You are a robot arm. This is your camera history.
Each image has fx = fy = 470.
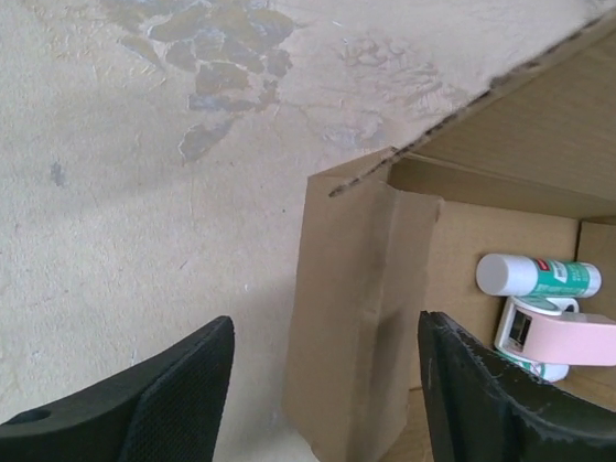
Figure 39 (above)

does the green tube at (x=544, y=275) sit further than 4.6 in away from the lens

yep

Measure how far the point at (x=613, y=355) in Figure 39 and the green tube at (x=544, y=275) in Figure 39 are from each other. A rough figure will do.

around 2 in

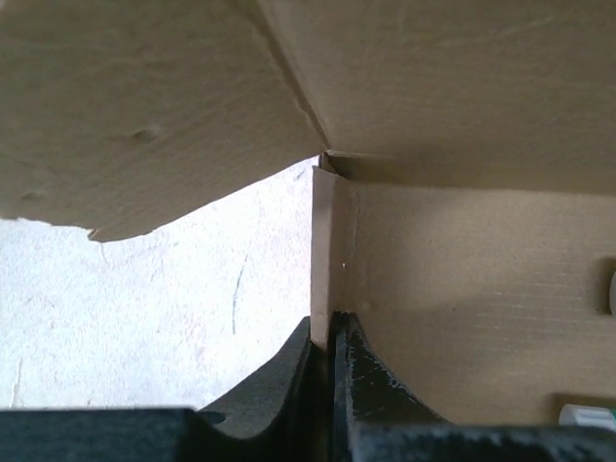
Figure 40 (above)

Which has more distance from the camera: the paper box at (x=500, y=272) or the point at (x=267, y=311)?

the point at (x=267, y=311)

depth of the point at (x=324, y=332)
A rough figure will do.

around 5 in

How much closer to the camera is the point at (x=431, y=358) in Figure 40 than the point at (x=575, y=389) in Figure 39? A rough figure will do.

3 in

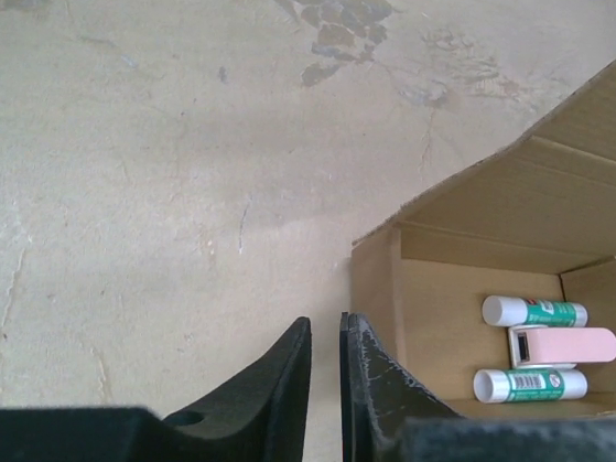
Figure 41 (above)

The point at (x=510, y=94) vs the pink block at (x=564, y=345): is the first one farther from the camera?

yep

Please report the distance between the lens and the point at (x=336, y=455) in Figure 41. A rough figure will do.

around 10 in

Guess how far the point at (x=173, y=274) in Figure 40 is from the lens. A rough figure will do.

around 8 in

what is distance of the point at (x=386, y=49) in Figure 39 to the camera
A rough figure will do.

around 12 in

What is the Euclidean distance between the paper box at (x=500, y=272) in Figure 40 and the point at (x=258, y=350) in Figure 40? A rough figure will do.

around 4 in

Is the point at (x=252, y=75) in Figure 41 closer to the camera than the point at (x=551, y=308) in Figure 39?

nope

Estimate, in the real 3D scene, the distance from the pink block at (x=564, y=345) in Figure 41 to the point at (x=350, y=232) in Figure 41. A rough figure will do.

around 6 in

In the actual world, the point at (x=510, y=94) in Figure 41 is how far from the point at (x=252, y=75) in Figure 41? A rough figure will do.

around 9 in

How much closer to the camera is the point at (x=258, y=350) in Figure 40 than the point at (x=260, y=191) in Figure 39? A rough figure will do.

2 in

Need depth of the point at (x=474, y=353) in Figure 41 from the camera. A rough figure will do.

around 12 in

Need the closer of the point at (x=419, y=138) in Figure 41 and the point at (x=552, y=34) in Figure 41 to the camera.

the point at (x=419, y=138) in Figure 41

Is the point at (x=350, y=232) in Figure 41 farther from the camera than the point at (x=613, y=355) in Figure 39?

yep

